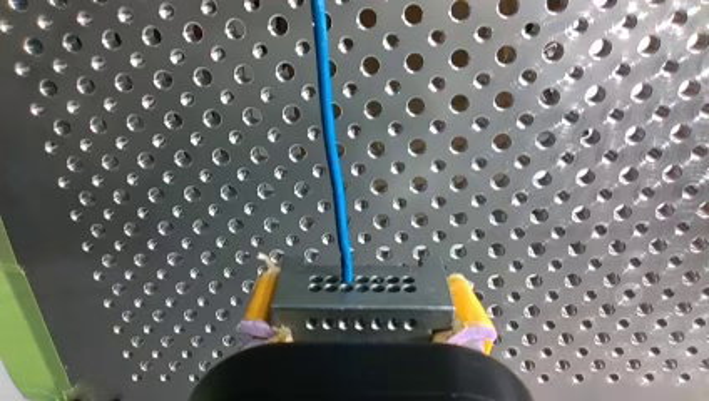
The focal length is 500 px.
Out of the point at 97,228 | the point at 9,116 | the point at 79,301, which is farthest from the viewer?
the point at 79,301

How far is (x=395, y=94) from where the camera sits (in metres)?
0.237

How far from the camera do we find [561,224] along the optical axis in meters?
0.259

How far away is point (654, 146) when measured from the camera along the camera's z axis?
0.780ft

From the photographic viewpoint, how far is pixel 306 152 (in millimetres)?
254

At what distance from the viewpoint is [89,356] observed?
1.091 ft

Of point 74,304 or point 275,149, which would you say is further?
point 74,304

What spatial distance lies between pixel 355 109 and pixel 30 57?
15.9 centimetres

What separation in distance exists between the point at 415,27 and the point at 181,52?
0.360ft

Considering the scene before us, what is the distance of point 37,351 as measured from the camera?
13.21 inches

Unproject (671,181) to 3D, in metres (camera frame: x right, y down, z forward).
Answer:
(0.152, -0.016, 0.245)

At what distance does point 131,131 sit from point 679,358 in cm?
32.8

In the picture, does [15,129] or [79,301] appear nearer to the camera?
[15,129]

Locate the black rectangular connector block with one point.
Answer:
(360, 308)

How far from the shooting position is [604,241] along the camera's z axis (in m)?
0.262

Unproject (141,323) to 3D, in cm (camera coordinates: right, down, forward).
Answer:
(-13.4, 6.8, 31.5)

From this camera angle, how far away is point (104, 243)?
0.950 ft

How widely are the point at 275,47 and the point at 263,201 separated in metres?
0.079
